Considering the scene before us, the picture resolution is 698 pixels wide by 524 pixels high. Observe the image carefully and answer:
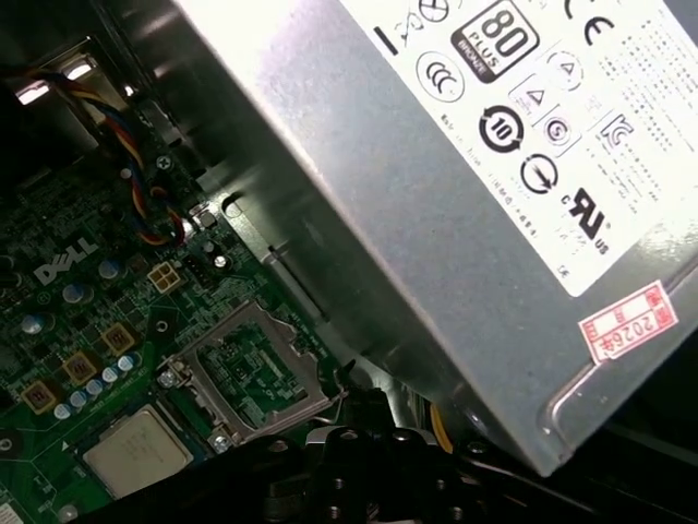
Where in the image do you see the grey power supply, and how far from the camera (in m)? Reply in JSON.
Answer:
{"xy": [436, 195], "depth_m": 0.058}

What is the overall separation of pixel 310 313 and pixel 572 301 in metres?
0.147

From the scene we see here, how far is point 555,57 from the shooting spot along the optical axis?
63 mm

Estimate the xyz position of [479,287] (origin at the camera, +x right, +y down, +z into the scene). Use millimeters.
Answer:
(18, 2, 58)

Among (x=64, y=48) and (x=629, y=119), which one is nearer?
(x=629, y=119)

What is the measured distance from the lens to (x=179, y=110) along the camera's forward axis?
0.149m

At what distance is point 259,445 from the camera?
10.4 centimetres

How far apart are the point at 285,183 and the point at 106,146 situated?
12.9 centimetres

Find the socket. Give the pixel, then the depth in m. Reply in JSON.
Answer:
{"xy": [254, 372], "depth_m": 0.191}

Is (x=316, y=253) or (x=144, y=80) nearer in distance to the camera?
(x=316, y=253)

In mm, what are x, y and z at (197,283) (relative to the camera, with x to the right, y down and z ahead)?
(-65, 6, 189)

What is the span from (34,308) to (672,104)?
0.709 ft

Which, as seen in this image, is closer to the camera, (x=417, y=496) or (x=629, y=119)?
(x=629, y=119)

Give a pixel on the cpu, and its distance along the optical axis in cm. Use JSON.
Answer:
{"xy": [135, 448], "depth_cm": 17.5}

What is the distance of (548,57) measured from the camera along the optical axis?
0.063 m

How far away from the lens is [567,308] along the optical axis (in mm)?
60

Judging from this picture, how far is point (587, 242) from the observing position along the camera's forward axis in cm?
6.1

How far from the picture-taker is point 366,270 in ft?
0.213

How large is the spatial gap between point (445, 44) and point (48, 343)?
0.628 ft

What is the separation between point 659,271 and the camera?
0.207 ft
